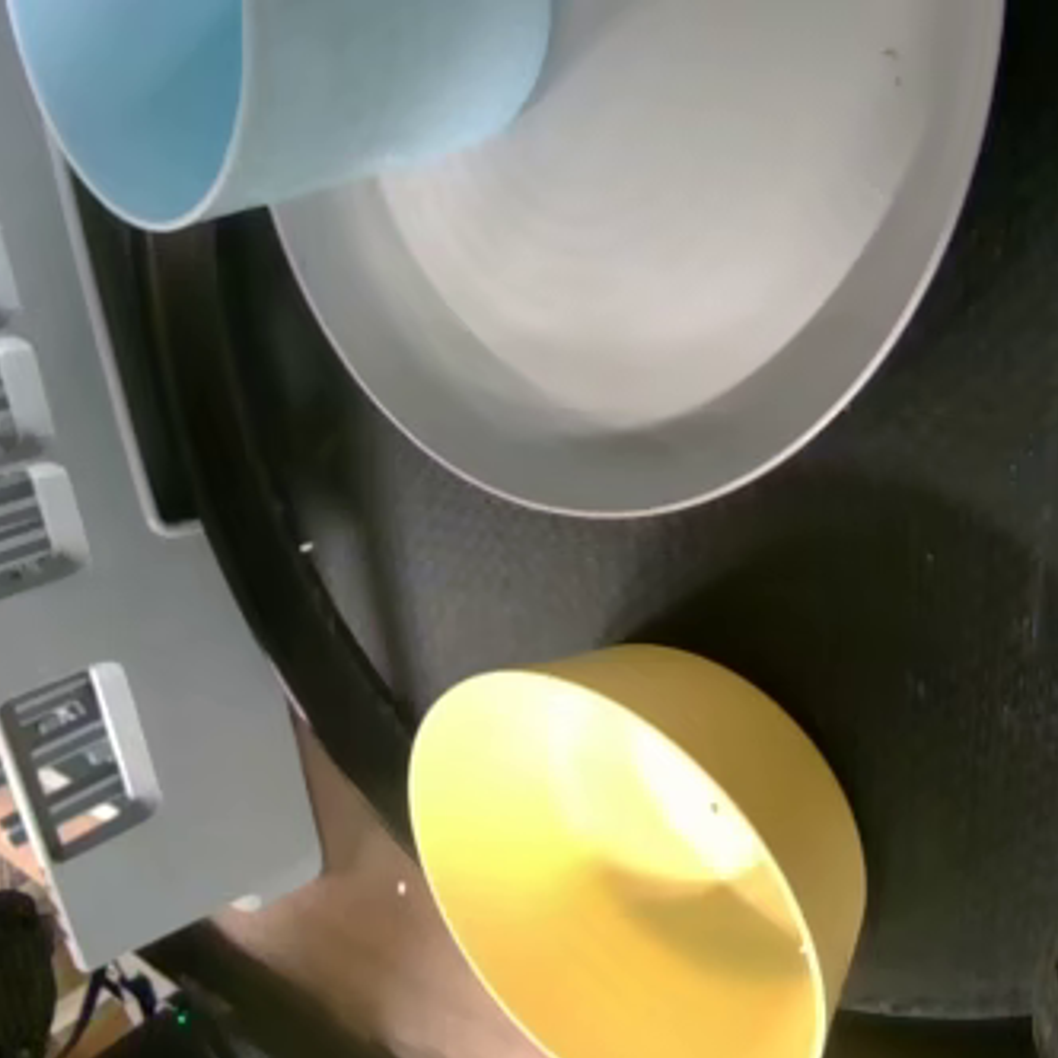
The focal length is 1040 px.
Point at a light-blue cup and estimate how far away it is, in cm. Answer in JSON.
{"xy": [269, 116], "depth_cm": 16.6}
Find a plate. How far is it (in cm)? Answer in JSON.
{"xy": [616, 297], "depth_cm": 23.5}
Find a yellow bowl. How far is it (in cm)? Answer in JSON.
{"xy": [635, 839], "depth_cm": 28.8}
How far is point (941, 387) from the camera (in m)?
0.194
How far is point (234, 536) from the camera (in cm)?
35.7
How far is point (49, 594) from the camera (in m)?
0.335
